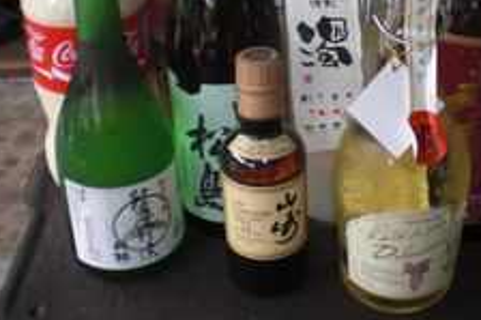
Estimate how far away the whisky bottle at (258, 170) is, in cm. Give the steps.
Edges: (260, 47), (266, 296)
True size ≈ 16.5 cm
Size in the image = √((266 − 260)² + (296 − 47)²) = 249 px
Focal length ≈ 810 px
Distance from the camera = focal length × true size / size in the image = 810 × 16.5 / 249 = 53.7 cm
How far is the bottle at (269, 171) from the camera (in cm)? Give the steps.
Edges: (260, 47), (267, 296)
True size ≈ 16.5 cm
Size in the image = √((267 − 260)² + (296 − 47)²) = 249 px
Distance from the camera = focal length × true size / size in the image = 810 × 16.5 / 249 = 53.7 cm
